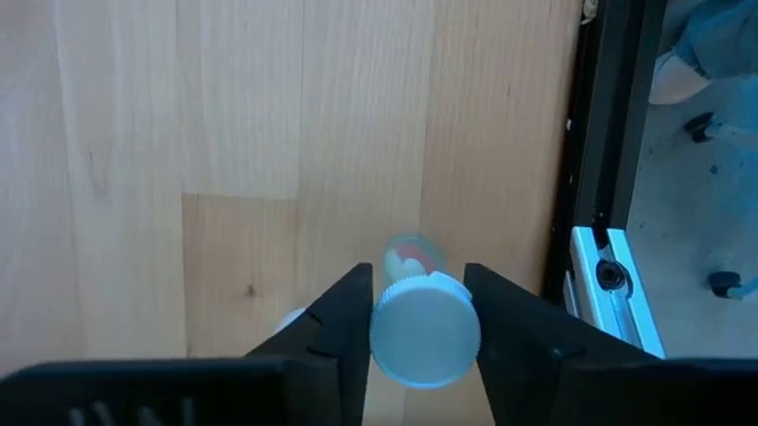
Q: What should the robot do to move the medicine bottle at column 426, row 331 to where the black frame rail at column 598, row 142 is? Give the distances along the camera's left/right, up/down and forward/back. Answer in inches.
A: right: 2.8, then up: 2.1, then forward: 2.1
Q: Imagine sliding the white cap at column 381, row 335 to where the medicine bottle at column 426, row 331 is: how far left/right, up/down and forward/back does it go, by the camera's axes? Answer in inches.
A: right: 0.4, then up: 0.0, then back: 0.0
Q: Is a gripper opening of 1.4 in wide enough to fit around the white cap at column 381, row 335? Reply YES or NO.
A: YES
